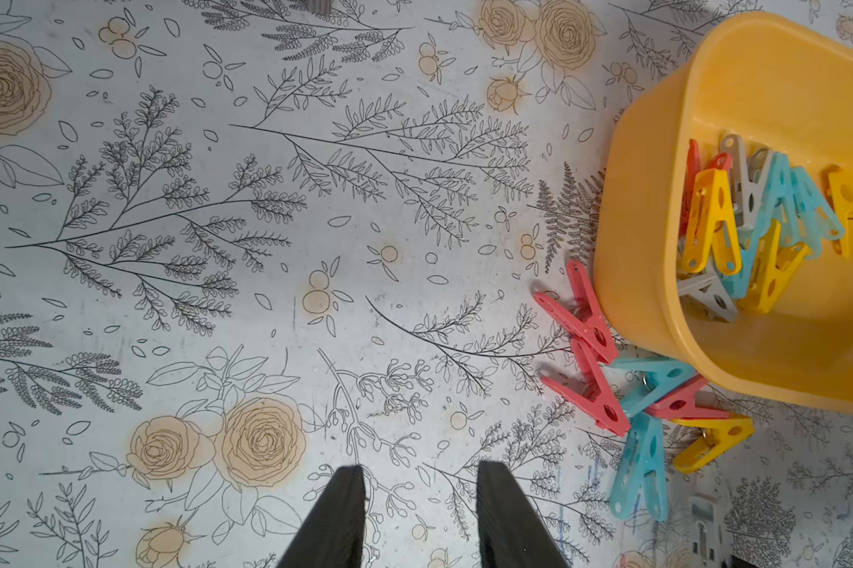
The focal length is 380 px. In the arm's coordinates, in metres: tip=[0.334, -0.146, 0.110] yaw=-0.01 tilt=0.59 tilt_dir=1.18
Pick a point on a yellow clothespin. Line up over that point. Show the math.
Yellow clothespin: pixel (725, 431)
Spot straight below the gripper: (365, 384)
Gap right in the picture ≈ 0.209 m
Gap up in the picture ≈ -0.035 m
Picture right, in the arm's axes = (cos(yaw), sin(yaw)) = (cos(-0.01), sin(-0.01)) = (1.000, -0.010)
Picture up, in the arm's axes = (-sin(yaw), cos(yaw)) = (0.010, 1.000)
Move = gap right · picture right + gap up · picture up = 0.209 · (1.000, -0.010) + (-0.035) · (0.010, 1.000) = (0.209, -0.037) m
Goal = tip + move = (0.334, -0.146) + (0.209, -0.037) = (0.543, -0.183) m
Distance to move = √(0.209² + (-0.037)²) = 0.212 m
Lined up already (within 0.02 m)? 0.212 ≥ 0.02, so no
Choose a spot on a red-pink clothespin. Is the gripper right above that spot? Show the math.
Red-pink clothespin: pixel (597, 403)
Spot straight below the gripper: (365, 384)
Gap right in the picture ≈ 0.123 m
Gap up in the picture ≈ -0.014 m
Picture right, in the arm's axes = (cos(yaw), sin(yaw)) = (cos(-0.01), sin(-0.01)) = (1.000, -0.010)
Picture up, in the arm's axes = (-sin(yaw), cos(yaw)) = (0.010, 1.000)
Move = gap right · picture right + gap up · picture up = 0.123 · (1.000, -0.010) + (-0.014) · (0.010, 1.000) = (0.123, -0.015) m
Goal = tip + move = (0.334, -0.146) + (0.123, -0.015) = (0.457, -0.161) m
Distance to move = √(0.123² + (-0.015)²) = 0.124 m
Lined up (within 0.02 m)? 0.124 ≥ 0.02, so no
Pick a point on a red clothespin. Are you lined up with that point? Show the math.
Red clothespin: pixel (676, 405)
Spot straight below the gripper: (365, 384)
Gap right in the picture ≈ 0.181 m
Gap up in the picture ≈ -0.020 m
Picture right, in the arm's axes = (cos(yaw), sin(yaw)) = (cos(-0.01), sin(-0.01)) = (1.000, -0.010)
Picture up, in the arm's axes = (-sin(yaw), cos(yaw)) = (0.010, 1.000)
Move = gap right · picture right + gap up · picture up = 0.181 · (1.000, -0.010) + (-0.020) · (0.010, 1.000) = (0.181, -0.022) m
Goal = tip + move = (0.334, -0.146) + (0.181, -0.022) = (0.515, -0.168) m
Distance to move = √(0.181² + (-0.022)²) = 0.182 m
Lined up (within 0.02 m)? 0.182 ≥ 0.02, so no
